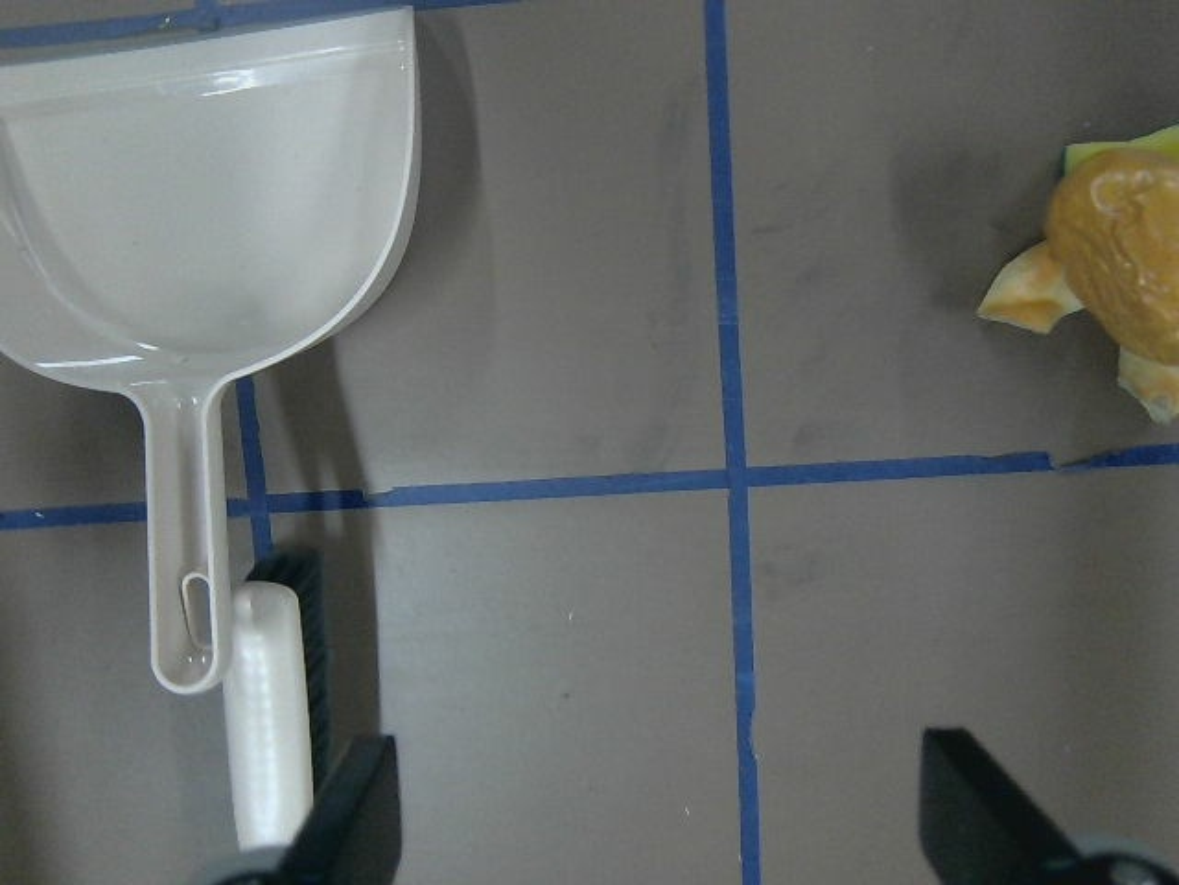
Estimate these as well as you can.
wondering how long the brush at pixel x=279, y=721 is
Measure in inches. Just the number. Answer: 5.2
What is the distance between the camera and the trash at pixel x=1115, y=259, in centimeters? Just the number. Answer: 33.7
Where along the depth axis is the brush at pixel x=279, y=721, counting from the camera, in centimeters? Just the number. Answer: 38.5
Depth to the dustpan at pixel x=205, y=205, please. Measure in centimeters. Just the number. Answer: 41.7
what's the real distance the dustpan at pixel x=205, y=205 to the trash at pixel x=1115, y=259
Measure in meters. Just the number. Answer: 0.406
